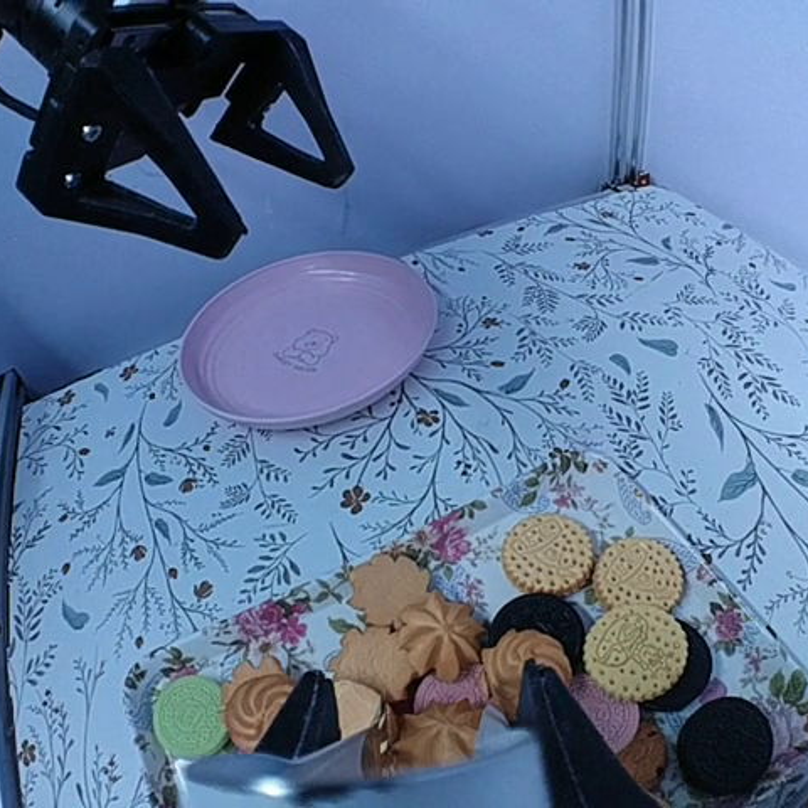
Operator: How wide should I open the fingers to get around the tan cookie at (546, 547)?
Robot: about 4.7 cm
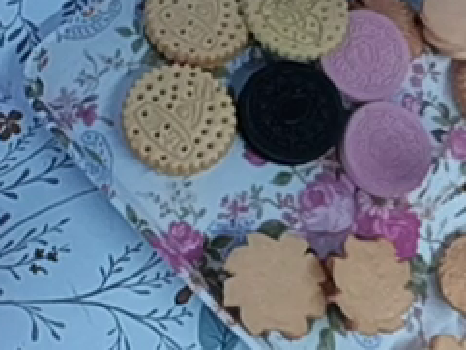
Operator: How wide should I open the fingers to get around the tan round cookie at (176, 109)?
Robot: about 4.6 cm
